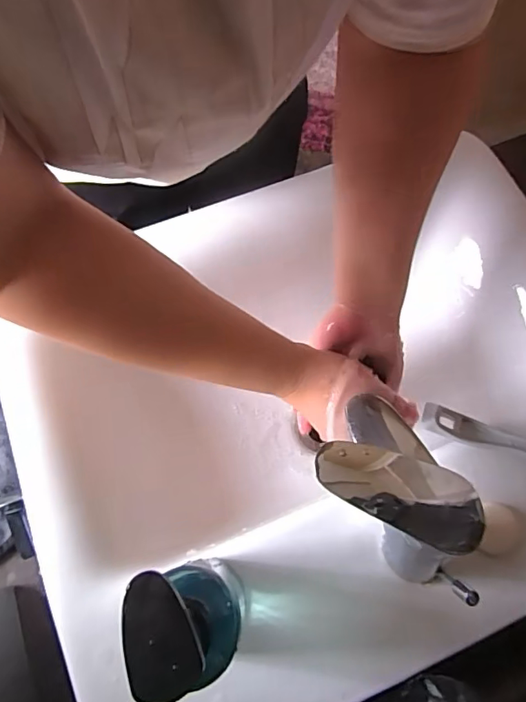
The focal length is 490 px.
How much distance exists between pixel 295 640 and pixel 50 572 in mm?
198

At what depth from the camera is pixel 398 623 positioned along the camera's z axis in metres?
0.38

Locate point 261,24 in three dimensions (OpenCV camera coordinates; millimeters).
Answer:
(0, -154, 225)

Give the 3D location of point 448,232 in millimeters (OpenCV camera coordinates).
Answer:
(206, -132, 532)

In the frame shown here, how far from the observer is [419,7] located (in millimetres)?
265

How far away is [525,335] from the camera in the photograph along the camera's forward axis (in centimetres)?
49.5

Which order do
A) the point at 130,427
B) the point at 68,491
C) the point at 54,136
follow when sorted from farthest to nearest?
the point at 130,427 → the point at 68,491 → the point at 54,136

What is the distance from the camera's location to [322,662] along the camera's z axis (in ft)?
1.23

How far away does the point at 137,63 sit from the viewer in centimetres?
21.1

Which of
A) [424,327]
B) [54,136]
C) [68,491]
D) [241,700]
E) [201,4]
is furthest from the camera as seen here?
[424,327]

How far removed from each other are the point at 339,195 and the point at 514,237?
230mm

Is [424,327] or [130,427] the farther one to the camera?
[424,327]

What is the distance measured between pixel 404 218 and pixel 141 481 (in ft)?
1.05

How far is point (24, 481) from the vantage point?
420 mm

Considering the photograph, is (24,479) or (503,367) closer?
(24,479)

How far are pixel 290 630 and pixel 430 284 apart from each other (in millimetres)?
370

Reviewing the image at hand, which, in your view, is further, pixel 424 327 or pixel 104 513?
pixel 424 327

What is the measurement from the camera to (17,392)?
439 mm

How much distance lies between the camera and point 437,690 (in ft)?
1.19

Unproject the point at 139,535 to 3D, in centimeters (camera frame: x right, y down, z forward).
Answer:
(-10.4, 15.5, 42.7)

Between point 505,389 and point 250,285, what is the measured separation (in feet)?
0.98

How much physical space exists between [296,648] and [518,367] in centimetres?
33.3

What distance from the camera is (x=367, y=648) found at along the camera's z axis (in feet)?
1.24
